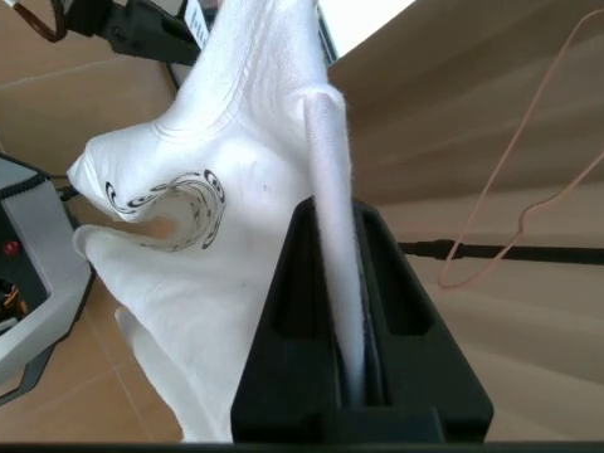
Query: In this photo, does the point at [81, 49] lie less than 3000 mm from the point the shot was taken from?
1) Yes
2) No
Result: 1
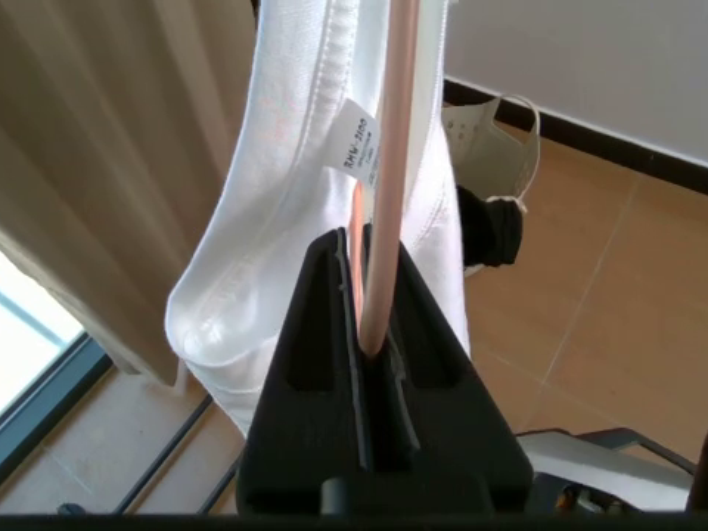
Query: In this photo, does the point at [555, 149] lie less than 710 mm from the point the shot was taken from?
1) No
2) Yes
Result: 1
